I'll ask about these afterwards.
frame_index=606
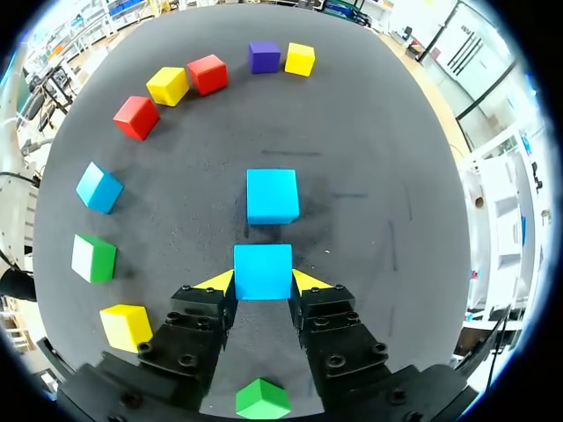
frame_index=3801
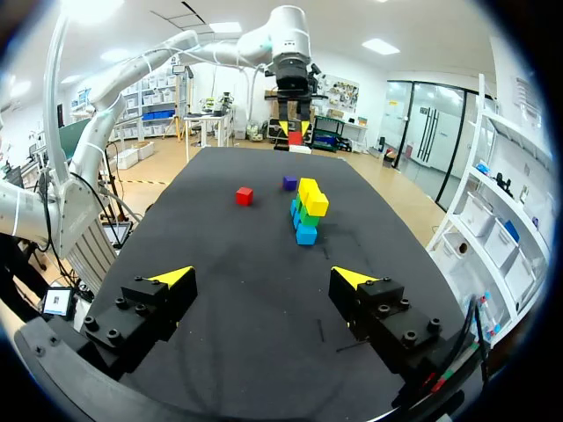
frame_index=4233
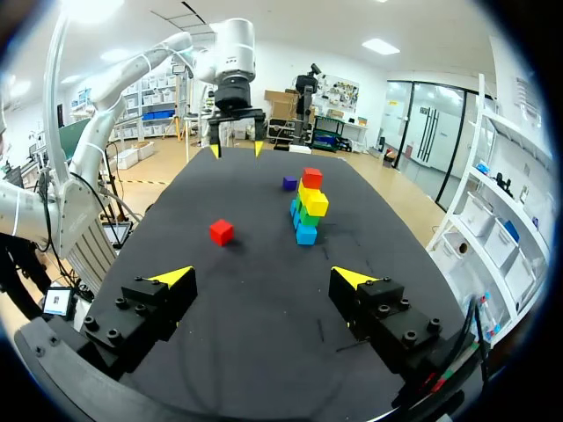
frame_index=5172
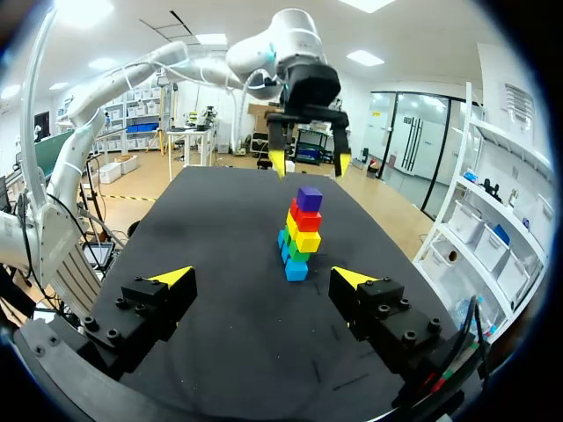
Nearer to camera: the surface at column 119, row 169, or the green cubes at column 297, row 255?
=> green cubes at column 297, row 255
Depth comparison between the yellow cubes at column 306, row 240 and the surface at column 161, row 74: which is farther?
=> surface at column 161, row 74
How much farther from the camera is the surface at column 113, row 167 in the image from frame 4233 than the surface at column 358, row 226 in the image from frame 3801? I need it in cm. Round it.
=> 181
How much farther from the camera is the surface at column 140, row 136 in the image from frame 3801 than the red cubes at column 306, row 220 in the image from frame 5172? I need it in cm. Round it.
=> 303
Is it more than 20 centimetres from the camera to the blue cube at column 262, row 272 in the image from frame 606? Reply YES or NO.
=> NO.
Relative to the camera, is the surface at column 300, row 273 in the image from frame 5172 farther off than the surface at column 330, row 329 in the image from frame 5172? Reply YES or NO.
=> YES.
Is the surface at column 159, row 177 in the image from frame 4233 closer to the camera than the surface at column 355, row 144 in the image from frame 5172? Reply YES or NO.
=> YES.
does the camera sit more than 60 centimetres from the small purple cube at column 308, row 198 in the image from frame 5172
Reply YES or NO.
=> NO.
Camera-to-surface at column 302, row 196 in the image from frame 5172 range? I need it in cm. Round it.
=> 28
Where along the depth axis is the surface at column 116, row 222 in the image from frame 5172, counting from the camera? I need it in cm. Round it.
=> 142
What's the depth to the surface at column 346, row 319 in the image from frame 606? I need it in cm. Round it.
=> 6
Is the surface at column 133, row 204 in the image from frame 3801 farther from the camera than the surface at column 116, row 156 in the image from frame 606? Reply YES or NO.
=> YES.
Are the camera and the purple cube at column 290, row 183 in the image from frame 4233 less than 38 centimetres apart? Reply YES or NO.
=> NO.
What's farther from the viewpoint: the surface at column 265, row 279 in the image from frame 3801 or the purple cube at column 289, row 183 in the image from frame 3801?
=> purple cube at column 289, row 183 in the image from frame 3801
